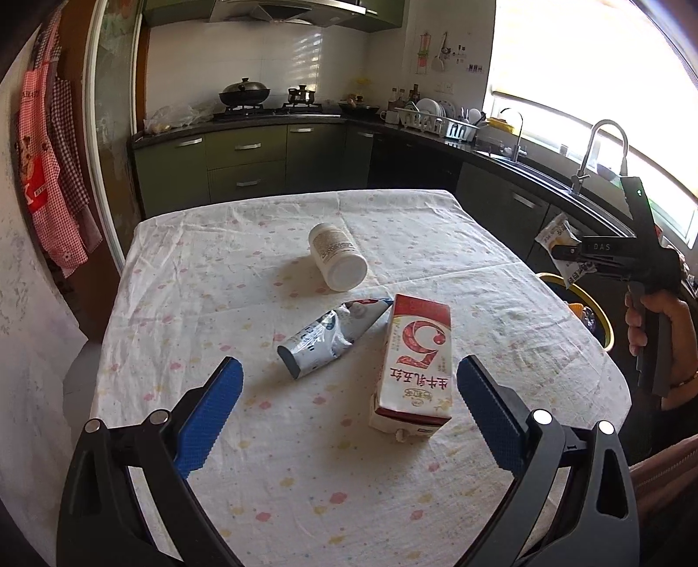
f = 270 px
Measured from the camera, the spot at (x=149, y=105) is 108.5 centimeters away.
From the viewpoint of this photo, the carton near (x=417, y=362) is 18.3 centimeters away.
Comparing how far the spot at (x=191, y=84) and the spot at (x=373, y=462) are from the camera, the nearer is the spot at (x=373, y=462).
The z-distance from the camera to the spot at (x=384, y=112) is 151.3 centimeters.
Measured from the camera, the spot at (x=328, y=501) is 12.8 centimeters away.
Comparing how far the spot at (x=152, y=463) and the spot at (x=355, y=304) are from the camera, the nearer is the spot at (x=152, y=463).
